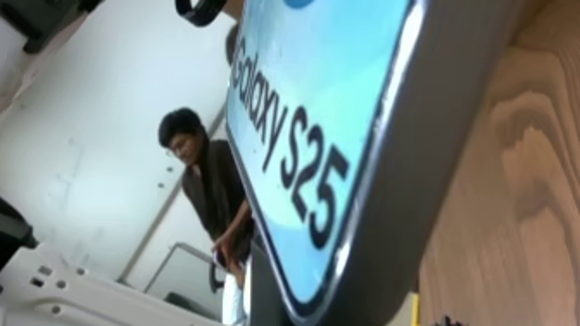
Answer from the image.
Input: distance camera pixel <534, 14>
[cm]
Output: 74 cm
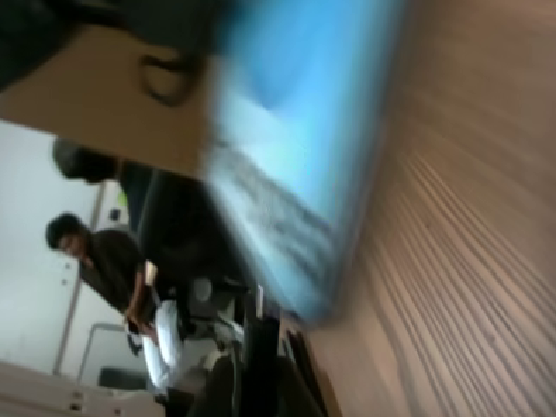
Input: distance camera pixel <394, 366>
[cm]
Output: 36 cm
